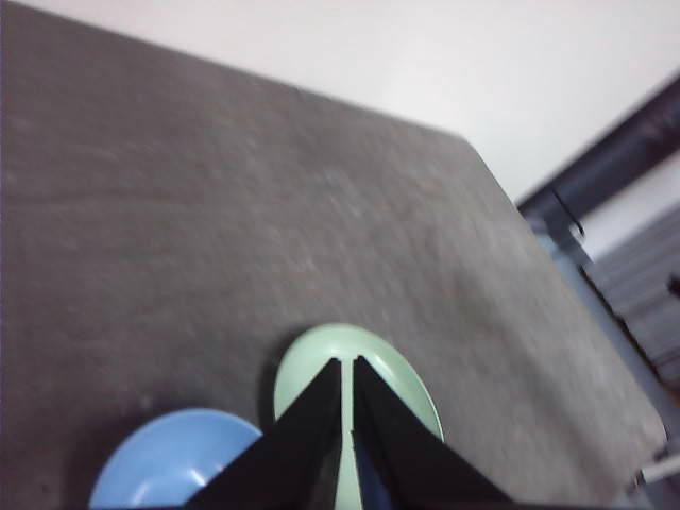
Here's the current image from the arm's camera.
Operator: Which way, and how far, should the hand shift sideways to be centered on the blue bowl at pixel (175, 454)? Roughly is fine.
Robot: left: 13 centimetres
Operator: Along the tool's pointing axis, how far past the tip is the green plate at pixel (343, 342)? Roughly is fine.
Robot: 35 centimetres
Operator: Teleop check — nudging the hand 30 centimetres forward, would it still be short of the blue bowl? (Y/N)
Robot: N
